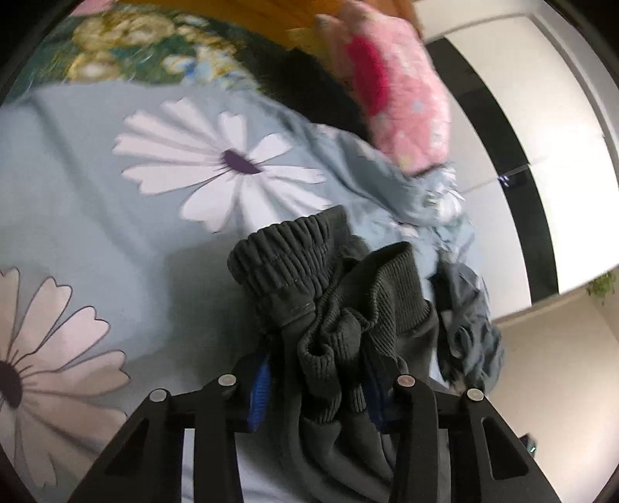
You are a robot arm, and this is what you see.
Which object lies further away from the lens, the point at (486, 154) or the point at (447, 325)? the point at (486, 154)
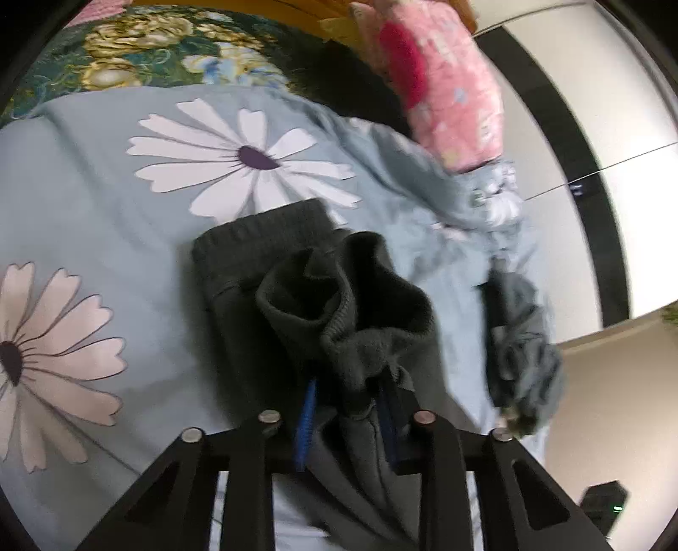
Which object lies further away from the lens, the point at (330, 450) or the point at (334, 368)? the point at (330, 450)
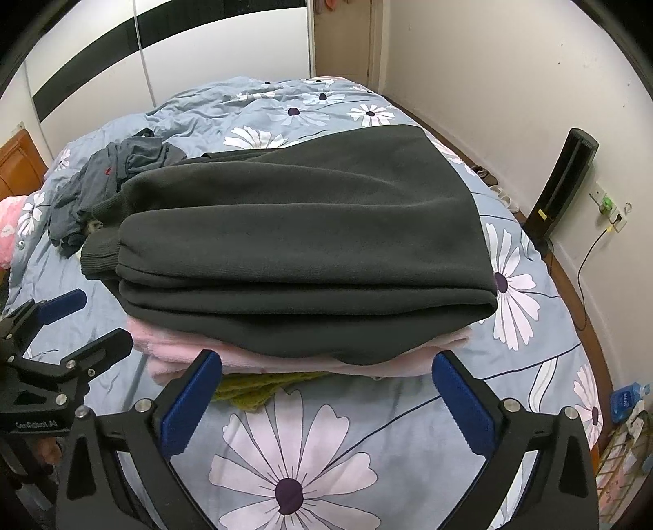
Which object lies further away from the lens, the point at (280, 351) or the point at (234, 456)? the point at (234, 456)
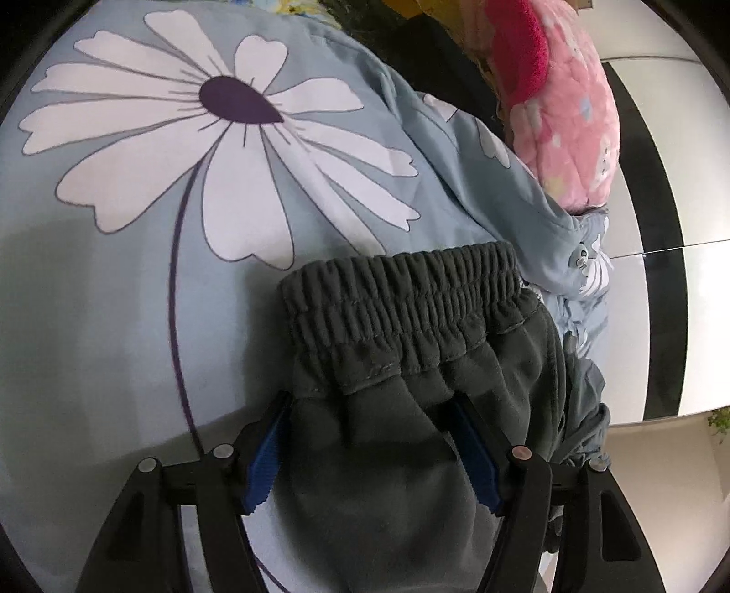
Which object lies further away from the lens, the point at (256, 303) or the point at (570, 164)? the point at (570, 164)
